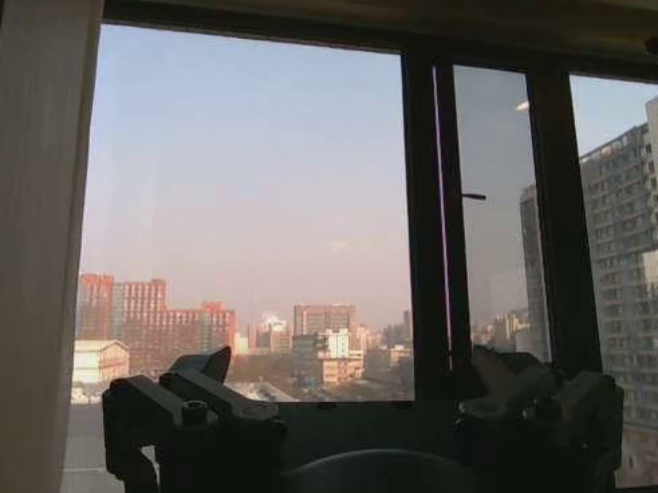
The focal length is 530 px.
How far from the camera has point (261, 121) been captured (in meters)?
1.282

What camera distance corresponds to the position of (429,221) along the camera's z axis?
4.372ft

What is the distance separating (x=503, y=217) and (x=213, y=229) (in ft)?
2.415

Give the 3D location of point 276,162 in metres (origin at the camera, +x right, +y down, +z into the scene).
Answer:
(-0.125, -0.200, 1.271)

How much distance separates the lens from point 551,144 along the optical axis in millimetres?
1447

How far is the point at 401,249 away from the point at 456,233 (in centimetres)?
15.5

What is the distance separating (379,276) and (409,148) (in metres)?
0.342

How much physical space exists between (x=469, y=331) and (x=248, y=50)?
34.80 inches

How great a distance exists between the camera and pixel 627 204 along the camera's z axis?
4.810 ft

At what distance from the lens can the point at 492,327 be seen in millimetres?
1325

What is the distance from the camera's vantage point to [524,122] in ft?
4.786

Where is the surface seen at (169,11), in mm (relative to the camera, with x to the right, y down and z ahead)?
(-392, -578, 1287)

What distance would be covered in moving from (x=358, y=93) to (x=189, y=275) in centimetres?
62.1

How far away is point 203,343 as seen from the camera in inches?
45.96

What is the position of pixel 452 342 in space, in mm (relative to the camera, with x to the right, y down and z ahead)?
(300, 233, 1297)

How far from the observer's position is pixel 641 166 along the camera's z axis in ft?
4.922

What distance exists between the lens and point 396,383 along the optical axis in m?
1.252

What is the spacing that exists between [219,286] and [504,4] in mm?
1092
